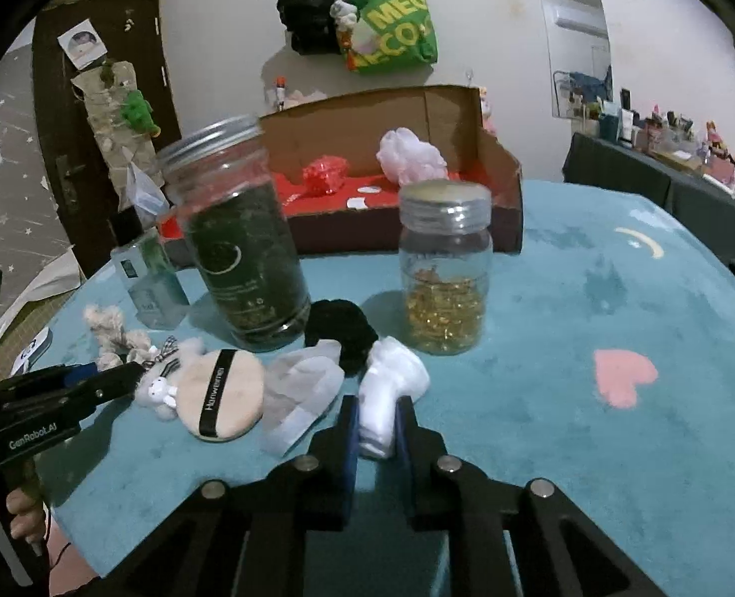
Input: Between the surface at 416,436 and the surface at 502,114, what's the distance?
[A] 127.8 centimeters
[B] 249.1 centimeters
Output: A
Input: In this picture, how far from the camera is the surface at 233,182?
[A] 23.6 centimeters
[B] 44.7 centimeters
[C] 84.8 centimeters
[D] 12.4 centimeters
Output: D
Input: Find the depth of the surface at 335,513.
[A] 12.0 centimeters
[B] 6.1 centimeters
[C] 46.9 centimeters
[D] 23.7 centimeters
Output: B
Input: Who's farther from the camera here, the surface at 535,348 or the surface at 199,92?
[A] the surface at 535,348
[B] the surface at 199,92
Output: B
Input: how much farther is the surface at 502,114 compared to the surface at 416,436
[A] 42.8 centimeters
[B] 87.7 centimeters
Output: B
